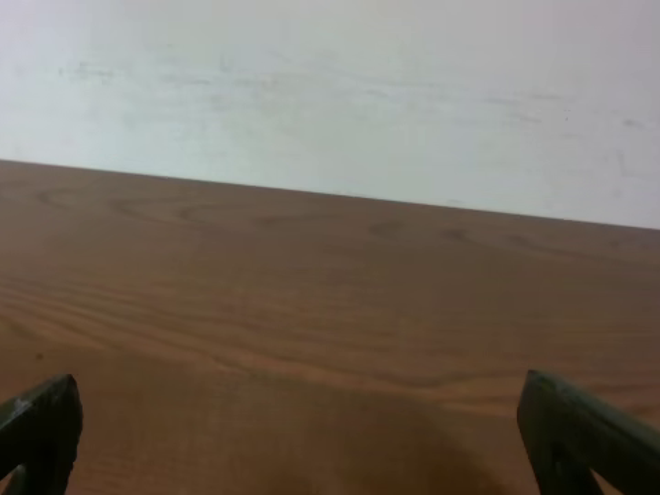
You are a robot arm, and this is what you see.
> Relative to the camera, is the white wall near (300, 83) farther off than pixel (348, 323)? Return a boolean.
true
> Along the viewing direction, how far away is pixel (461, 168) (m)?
about 0.576m
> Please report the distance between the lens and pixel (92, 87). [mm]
about 582mm
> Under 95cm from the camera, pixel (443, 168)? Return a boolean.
true
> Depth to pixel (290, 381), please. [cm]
about 32.3cm
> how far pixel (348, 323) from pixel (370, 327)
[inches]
about 0.7in
